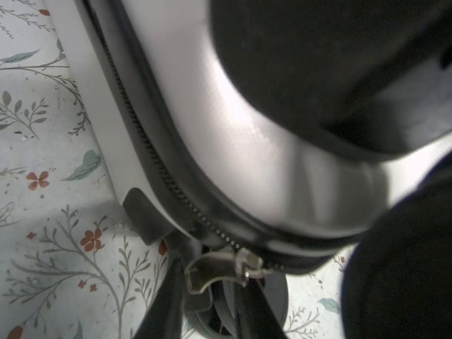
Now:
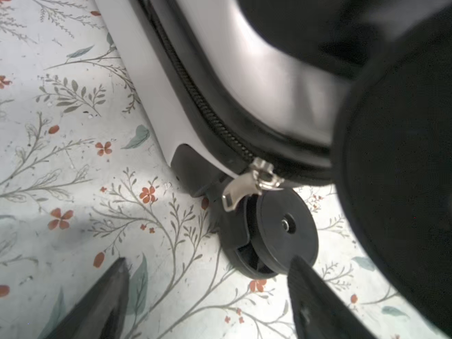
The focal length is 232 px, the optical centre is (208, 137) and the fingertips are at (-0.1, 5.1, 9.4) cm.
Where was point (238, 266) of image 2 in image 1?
[197, 327]
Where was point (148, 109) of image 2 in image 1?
[98, 135]
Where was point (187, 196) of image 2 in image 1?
[142, 242]
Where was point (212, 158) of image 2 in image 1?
[170, 219]
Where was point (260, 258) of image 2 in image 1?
[222, 322]
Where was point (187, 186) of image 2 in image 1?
[141, 233]
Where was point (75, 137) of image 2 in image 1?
out of view
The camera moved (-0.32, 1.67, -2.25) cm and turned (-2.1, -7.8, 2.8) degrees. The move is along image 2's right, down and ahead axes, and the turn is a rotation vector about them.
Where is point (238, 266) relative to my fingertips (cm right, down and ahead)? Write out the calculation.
Same point in image 1: (197, 327)
Lens distortion: small
With the camera's turn undone = (197, 327) rotated by (2.1, 7.8, -2.8) degrees = (237, 314)
Parallax in y = 314 − 266 = 48 px
Pixels from centre = 314 − 137 = 177 px
Depth = (focal length × move down − pixels from centre × move ahead) / parallax = (232 × 1.67 − 177 × (-2.25)) / 48 = (387.44 − (-398.25)) / 48 = 785.69 / 48 = 16.4 cm
Right of the camera ≈ 2.1 cm
Down from the camera ≈ 8.5 cm
From the fingertips = (right, down, depth) − fingertips = (2.1, 8.5, 16.4) − (-0.1, 5.1, 9.4) = (2.2, 3.4, 7.0) cm
Would closing now pinch that exact spot? no
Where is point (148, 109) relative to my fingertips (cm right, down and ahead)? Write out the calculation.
Same point in image 1: (98, 135)
Lens distortion: small, but non-square pixels can throw off triangulation
Depth by eye ≈ 17.9 cm
Right of the camera ≈ -4.6 cm
Down from the camera ≈ -2.0 cm
From the fingertips = (right, down, depth) − fingertips = (-4.6, -2.0, 17.9) − (-0.1, 5.1, 9.4) = (-4.5, -7.1, 8.5) cm
Would closing now pinch that exact spot? no
